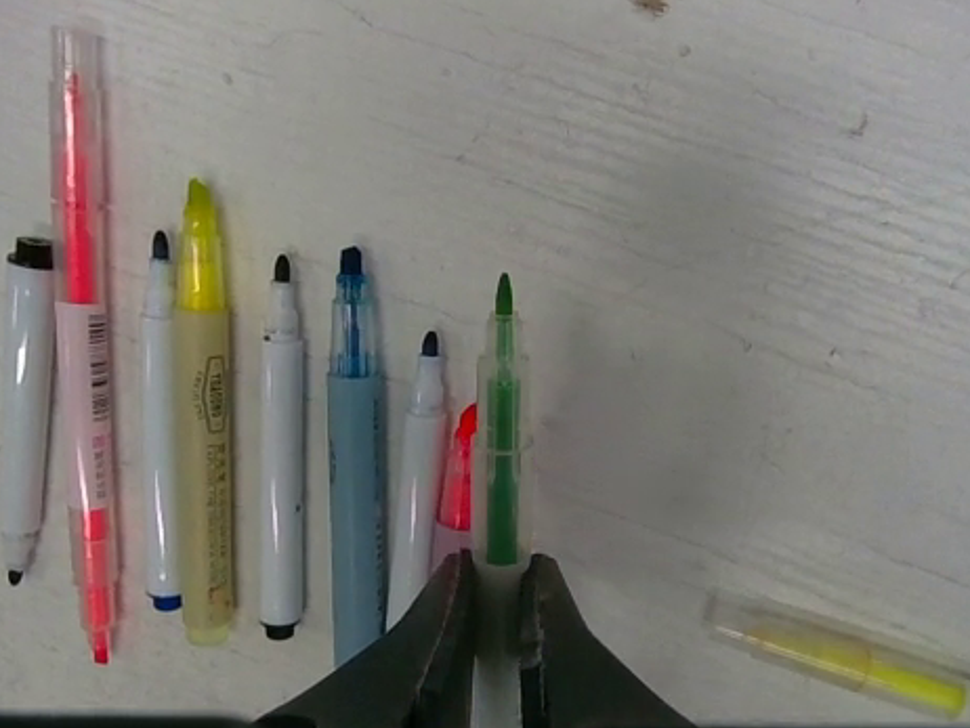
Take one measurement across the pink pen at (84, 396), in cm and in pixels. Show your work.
True size: about 14.3 cm
Edge pixels: (73, 29), (93, 656)
Size in the image = sqrt((93 - 73)^2 + (656 - 29)^2) = 627 px
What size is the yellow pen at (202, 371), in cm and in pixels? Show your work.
True size: about 10.6 cm
Edge pixels: (199, 181), (208, 644)
Size in the image = sqrt((208 - 199)^2 + (644 - 181)^2) = 463 px
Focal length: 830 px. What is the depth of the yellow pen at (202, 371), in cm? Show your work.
Depth = focal length * true size / size in the image = 830 * 10.6 / 463 = 19.0 cm
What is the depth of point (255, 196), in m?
0.170
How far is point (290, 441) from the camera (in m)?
0.179
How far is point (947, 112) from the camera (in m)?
0.143
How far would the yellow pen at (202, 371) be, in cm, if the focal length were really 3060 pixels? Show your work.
Depth = focal length * true size / size in the image = 3060 * 10.6 / 463 = 70.1 cm
